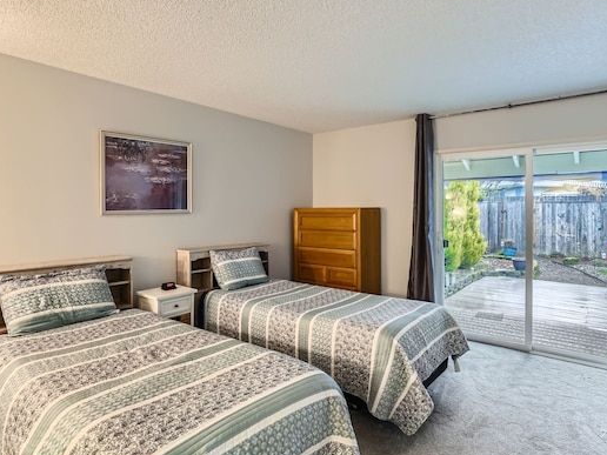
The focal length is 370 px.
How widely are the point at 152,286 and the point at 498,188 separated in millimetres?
3502

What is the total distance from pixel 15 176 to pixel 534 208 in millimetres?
4313

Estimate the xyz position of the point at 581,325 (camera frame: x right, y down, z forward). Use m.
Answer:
(2.66, 0.93, 3.50)

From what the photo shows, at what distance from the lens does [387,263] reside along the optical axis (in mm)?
4355

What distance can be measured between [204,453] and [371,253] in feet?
10.6

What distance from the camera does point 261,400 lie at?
4.89 ft

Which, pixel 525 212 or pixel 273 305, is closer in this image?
pixel 273 305

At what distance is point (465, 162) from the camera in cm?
397

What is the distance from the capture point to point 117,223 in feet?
10.2

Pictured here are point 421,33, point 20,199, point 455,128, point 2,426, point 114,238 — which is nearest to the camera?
point 2,426

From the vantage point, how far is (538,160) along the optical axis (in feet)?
11.7

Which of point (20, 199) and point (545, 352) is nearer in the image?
point (20, 199)

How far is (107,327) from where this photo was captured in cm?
237

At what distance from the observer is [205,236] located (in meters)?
3.78

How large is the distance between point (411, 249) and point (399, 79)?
6.33 feet

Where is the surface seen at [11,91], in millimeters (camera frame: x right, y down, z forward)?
(-1973, -923, 2563)

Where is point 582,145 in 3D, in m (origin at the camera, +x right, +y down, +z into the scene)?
(2.49, -0.73, 3.25)

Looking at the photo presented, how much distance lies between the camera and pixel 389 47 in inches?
91.6

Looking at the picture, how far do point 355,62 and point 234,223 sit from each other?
2.15m

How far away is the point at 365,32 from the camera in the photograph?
6.98ft

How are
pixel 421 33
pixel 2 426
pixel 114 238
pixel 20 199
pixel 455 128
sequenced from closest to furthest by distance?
pixel 2 426 < pixel 421 33 < pixel 20 199 < pixel 114 238 < pixel 455 128

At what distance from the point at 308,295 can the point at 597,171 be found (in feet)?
9.34

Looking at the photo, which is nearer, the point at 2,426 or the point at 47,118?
the point at 2,426
